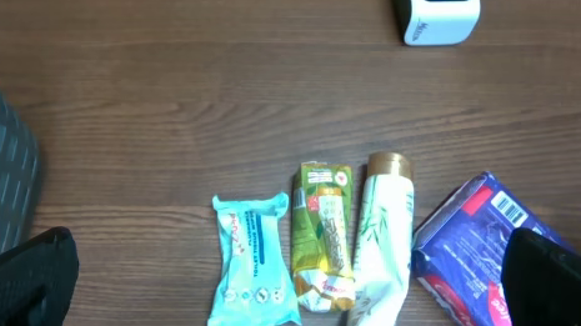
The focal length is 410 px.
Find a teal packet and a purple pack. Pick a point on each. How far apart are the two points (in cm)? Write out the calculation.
Teal packet: at (254, 305), depth ≈ 36.6 cm
Purple pack: at (462, 235), depth ≈ 37.9 cm
Offset across the image ≈ 20.3 cm
Depth offset = 37.9 - 36.6 = 1.3 cm
Total distance = √(offset across the image² + depth offset²) = √(20.3² + 1.3²) = 20.3 cm
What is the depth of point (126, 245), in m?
0.405
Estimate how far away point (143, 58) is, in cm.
50.1
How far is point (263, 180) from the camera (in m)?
0.444
